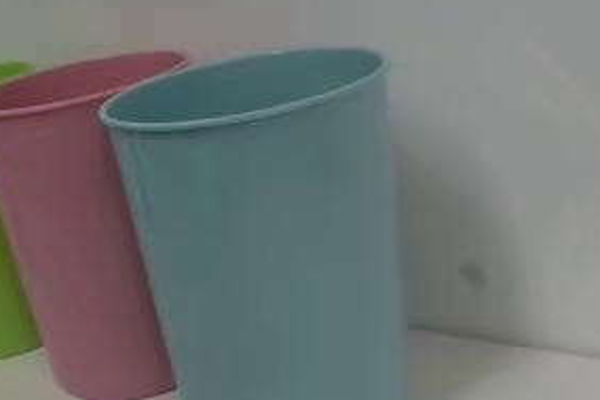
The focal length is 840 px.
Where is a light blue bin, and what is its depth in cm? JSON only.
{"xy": [269, 225], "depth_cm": 41.8}
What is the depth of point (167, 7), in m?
0.628
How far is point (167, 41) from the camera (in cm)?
64.3
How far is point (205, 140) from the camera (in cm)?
40.0
